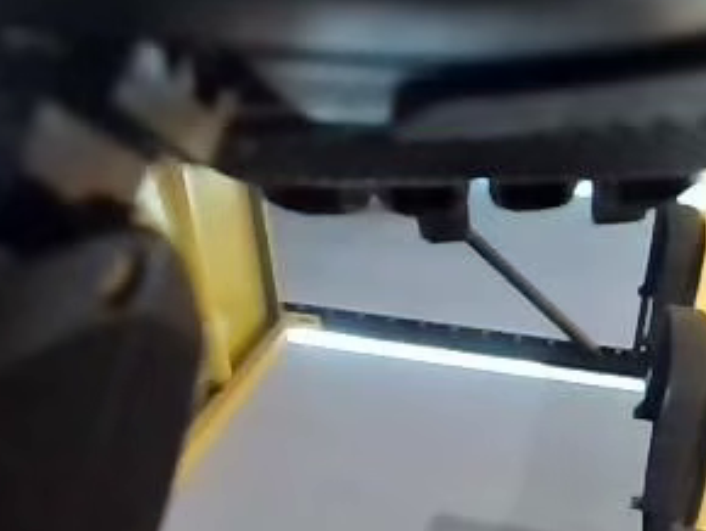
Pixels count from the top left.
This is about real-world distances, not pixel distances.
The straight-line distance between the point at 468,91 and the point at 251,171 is 2.7 cm.
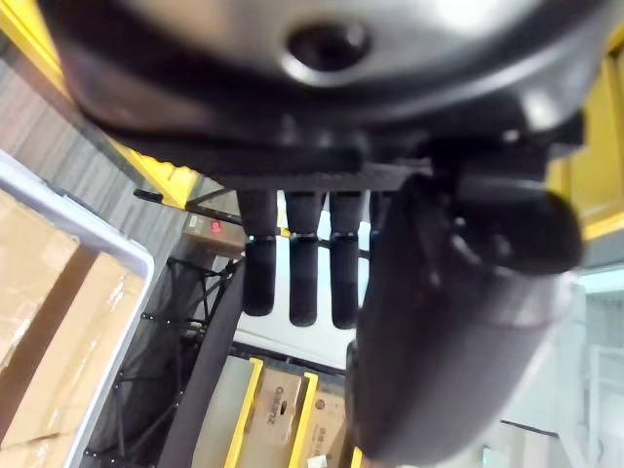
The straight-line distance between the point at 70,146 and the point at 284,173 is 119.8 cm.
